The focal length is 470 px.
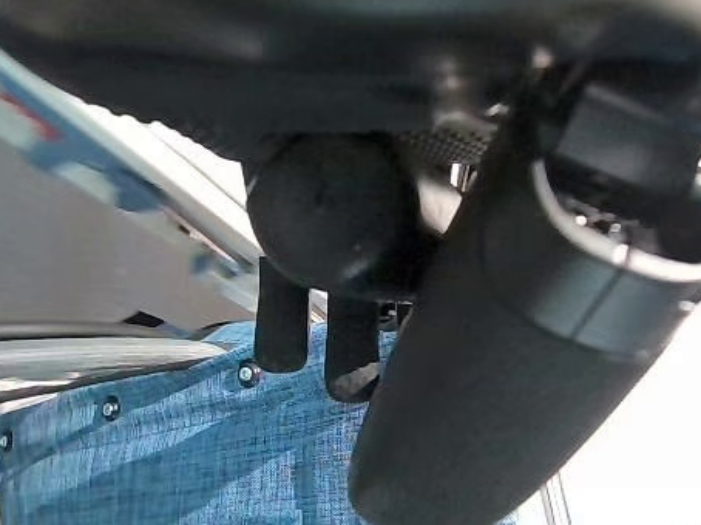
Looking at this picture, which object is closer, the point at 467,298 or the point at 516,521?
the point at 467,298

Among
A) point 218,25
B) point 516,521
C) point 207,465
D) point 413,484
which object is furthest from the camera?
point 207,465

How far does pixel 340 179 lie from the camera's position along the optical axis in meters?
0.075

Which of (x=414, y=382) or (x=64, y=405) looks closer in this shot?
(x=414, y=382)

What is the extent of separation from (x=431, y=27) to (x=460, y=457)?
5.3 cm

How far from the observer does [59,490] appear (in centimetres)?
27.9

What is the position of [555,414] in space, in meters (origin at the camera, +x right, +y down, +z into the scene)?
(0.026, 0.019, 0.057)

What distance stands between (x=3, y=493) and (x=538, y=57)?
399mm

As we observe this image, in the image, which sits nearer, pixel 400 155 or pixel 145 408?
pixel 400 155

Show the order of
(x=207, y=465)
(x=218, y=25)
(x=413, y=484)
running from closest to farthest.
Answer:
(x=218, y=25) → (x=413, y=484) → (x=207, y=465)

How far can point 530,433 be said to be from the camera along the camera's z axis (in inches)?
2.32

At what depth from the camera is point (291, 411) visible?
0.738 feet

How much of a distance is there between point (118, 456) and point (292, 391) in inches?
4.60

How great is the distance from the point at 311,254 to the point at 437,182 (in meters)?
0.026

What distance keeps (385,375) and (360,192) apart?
2.9cm

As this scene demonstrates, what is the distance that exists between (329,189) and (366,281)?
17 mm

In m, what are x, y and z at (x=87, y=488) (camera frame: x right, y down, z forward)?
(-0.150, 0.130, 0.267)

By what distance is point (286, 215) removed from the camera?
7.9 cm

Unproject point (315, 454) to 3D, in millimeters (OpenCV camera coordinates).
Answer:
(-16, 89, 210)

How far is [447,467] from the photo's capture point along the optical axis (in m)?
0.065

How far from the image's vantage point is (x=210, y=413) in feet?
0.804

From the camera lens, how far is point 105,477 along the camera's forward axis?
26.2 centimetres

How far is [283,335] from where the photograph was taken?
0.147 meters
